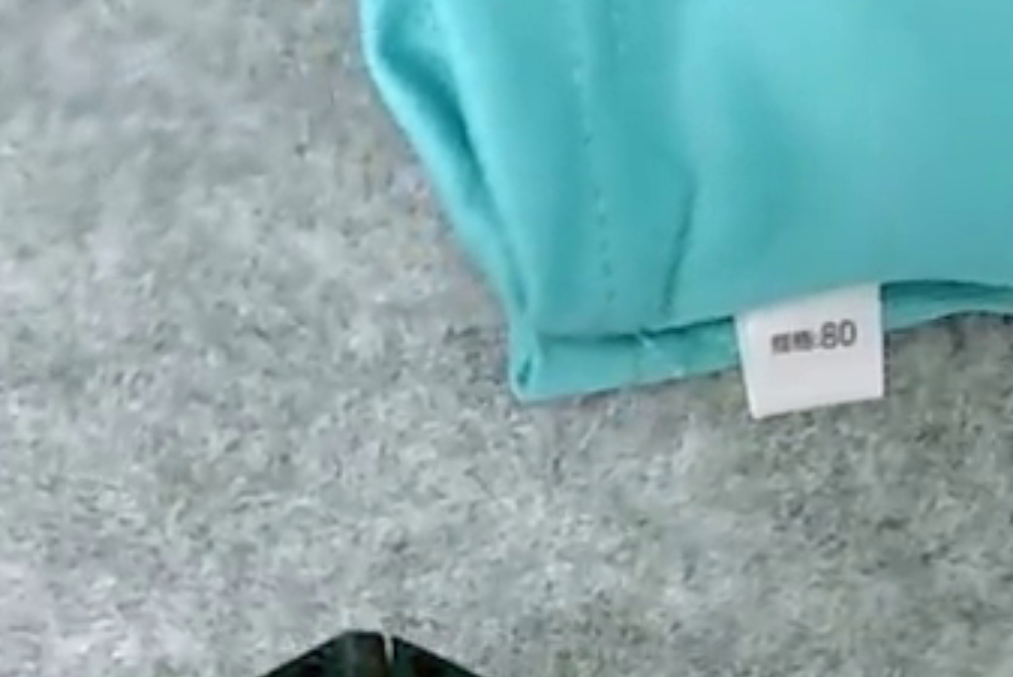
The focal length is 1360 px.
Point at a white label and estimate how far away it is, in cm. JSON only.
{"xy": [819, 347], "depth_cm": 14.9}
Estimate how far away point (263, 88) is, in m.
0.142
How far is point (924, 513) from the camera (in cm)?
16.6
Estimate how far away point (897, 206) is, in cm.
13.4
